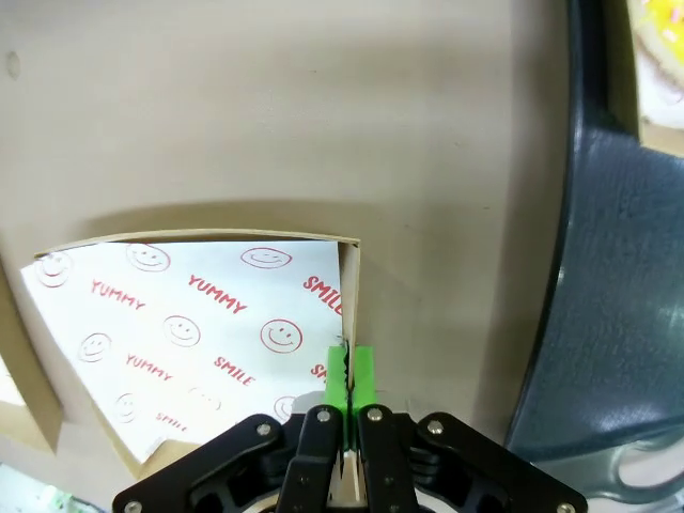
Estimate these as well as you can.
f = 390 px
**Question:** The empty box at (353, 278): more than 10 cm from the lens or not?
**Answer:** Yes.

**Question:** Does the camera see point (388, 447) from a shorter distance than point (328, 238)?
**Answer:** Yes.

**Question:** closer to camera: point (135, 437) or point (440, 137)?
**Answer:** Point (440, 137).

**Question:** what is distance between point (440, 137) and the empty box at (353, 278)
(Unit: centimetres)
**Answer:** About 5.8 cm.

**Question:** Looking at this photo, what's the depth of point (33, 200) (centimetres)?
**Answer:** About 14.3 cm.

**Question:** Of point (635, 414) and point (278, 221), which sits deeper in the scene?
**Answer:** Point (635, 414).

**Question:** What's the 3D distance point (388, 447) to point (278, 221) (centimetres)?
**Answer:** About 8.8 cm.

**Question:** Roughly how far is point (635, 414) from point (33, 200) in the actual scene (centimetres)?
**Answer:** About 34.3 cm.

